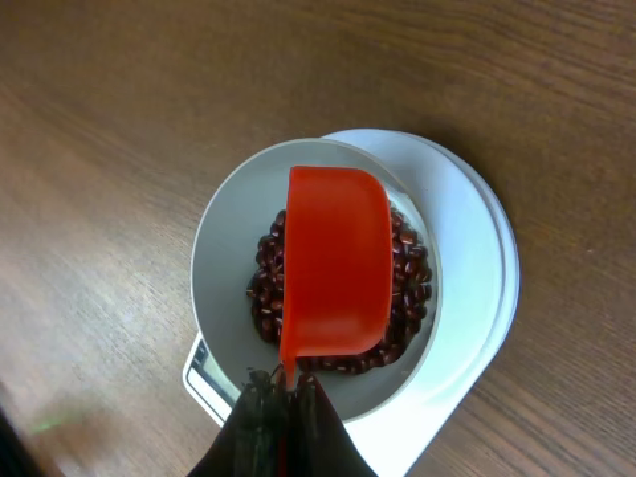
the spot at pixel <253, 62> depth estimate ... 30.4 cm
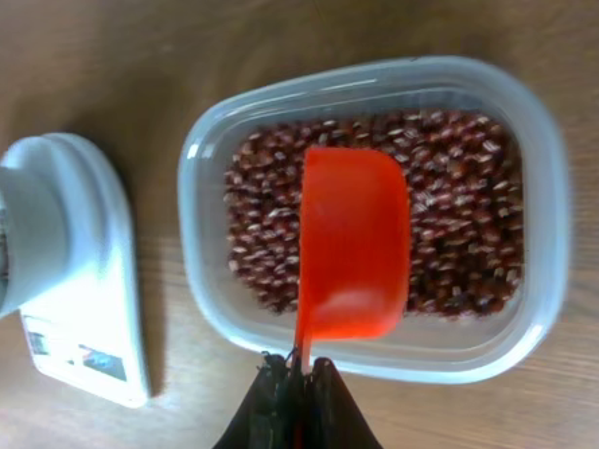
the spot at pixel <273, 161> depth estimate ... 20.9 cm
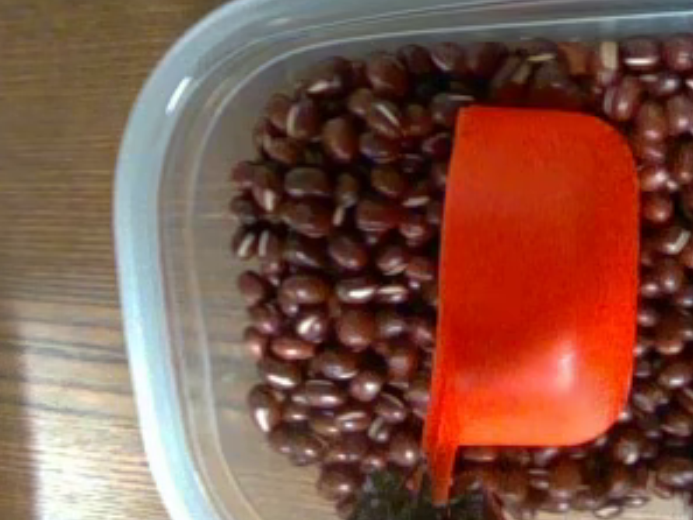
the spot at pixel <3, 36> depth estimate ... 23.3 cm
